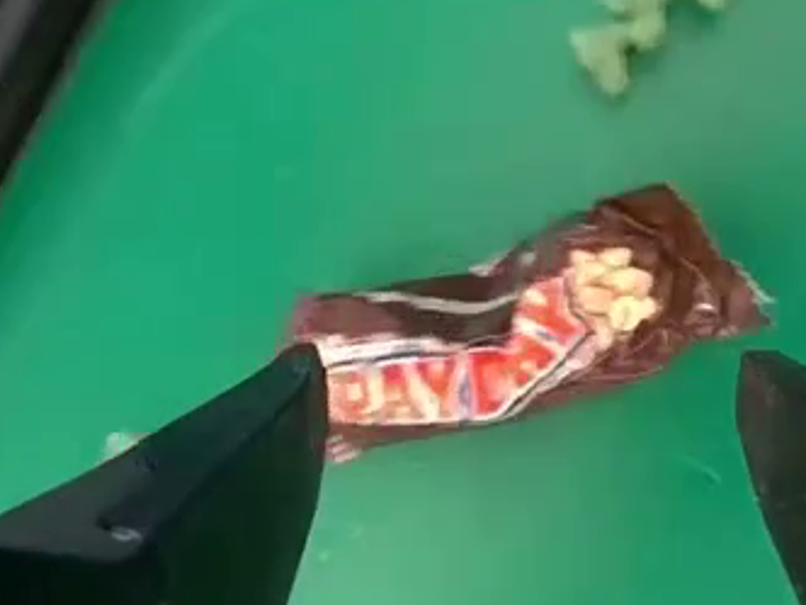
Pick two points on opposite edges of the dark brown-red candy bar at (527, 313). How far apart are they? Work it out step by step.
Real size ≈ 3.1 cm
Opposite edges: (507, 253), (558, 405)
Apparent size = √((558 - 507)² + (405 - 253)²) = 160 px
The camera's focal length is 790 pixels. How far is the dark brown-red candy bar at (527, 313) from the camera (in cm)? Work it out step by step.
Distance from the camera = focal length × real size / apparent size = 790 × 3.1 / 160 = 15.3 cm
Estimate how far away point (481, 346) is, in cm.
14.3
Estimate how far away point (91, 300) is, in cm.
19.6
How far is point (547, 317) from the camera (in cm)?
14.1
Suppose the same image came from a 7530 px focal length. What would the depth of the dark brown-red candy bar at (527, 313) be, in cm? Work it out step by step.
Distance from the camera = focal length × real size / apparent size = 7530 × 3.1 / 160 = 145.9 cm
